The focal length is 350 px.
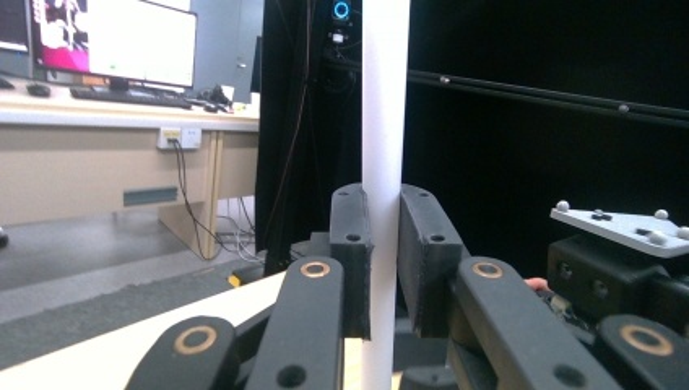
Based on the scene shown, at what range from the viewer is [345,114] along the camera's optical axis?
1.521 metres

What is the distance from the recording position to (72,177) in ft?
4.058

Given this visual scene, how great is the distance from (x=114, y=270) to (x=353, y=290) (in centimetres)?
179.1

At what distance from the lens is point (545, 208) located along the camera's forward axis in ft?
3.294

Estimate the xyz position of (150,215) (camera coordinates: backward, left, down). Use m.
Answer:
(-2.085, 1.155, 0.119)

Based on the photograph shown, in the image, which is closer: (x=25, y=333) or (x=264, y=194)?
(x=25, y=333)

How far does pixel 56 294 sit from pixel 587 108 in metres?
1.866

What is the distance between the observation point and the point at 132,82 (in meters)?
1.610

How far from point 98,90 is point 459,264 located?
1.852 meters

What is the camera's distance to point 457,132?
1156mm

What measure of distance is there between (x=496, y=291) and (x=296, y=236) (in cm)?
169.3

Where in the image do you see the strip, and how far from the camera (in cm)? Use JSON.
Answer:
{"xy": [384, 98], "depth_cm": 10.0}

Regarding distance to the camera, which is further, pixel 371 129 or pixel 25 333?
pixel 25 333

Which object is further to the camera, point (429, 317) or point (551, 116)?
point (551, 116)

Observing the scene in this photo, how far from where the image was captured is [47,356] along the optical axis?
42.4 cm

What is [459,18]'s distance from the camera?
1.113 m

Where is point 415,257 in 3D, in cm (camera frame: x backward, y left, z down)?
(-8.8, -1.7, 1.5)

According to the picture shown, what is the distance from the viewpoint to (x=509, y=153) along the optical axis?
1.052 meters
